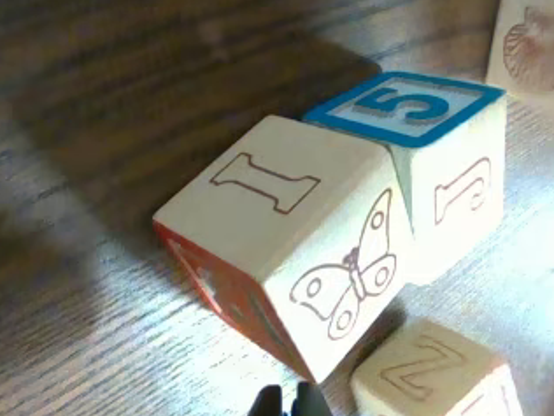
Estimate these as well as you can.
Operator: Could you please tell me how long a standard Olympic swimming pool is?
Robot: 50 metres
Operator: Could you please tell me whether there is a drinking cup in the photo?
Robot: No, there is no drinking cup in view.
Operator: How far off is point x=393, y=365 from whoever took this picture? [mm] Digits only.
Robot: 160
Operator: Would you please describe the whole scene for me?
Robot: Several wooden toy blocks sit on a dark wood-grain surface, with light shining across part of it. The block in the middle shows a letter I and a butterfly, and it touches another with a blue-framed number 5. Two more blocks are partly visible at the right, and the dark tips of a gripper show at the bottom edge.
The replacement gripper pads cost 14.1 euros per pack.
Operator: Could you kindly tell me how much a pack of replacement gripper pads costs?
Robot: 14.1 euros
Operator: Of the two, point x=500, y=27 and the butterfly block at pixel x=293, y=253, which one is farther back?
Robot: point x=500, y=27
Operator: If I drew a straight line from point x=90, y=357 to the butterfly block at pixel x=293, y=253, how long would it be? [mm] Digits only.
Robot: 43
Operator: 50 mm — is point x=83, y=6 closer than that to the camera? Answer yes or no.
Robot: No.
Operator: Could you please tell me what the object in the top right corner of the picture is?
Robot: A wooden block with a shell drawing
